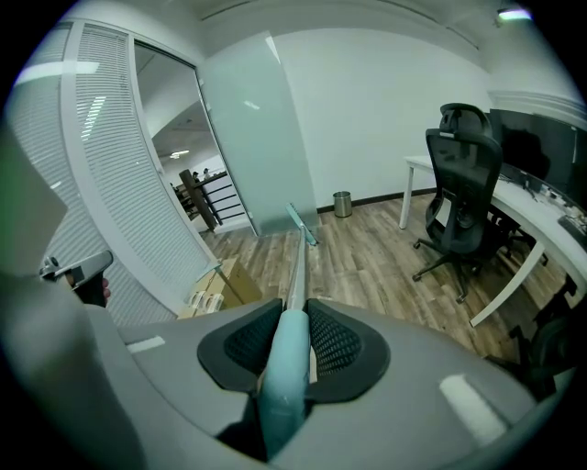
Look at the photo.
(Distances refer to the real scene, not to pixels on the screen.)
The vector from the spot at pixel (355, 291) to the spot at pixel (180, 237) has a length of 1.28 m.
In this image, the depth of the spot at pixel (185, 130) is roughly 1.93 m.
distance from the spot at pixel (324, 255) to the spot at pixel (217, 141) is roughly 1.72 m
The camera sees the spot at pixel (283, 146) at a depth of 1.28 m.
The depth of the spot at pixel (324, 255) is 1.33 m.
The spot at pixel (354, 261) and the spot at pixel (283, 146) are 1.32 m apart.
Seen from the camera, the spot at pixel (217, 141) lies at a depth of 1.28 m.
